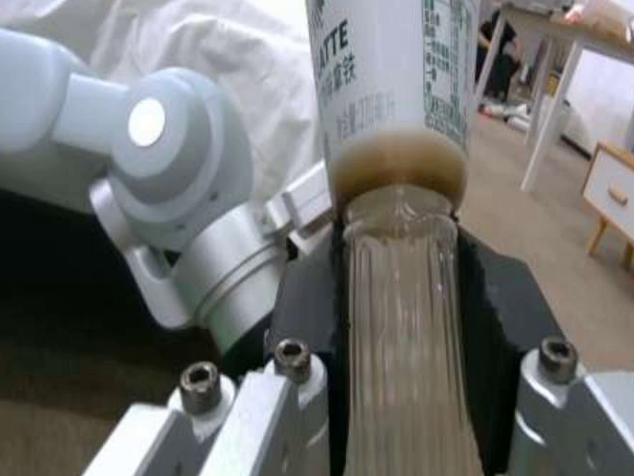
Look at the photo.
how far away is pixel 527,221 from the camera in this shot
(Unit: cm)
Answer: About 228.2 cm.
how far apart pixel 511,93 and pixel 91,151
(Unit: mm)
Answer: About 5088 mm.
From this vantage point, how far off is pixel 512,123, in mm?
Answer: About 4377 mm.
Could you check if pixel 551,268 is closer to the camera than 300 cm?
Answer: Yep.
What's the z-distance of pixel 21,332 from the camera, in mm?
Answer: About 927 mm.
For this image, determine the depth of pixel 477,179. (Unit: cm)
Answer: About 261.7 cm.
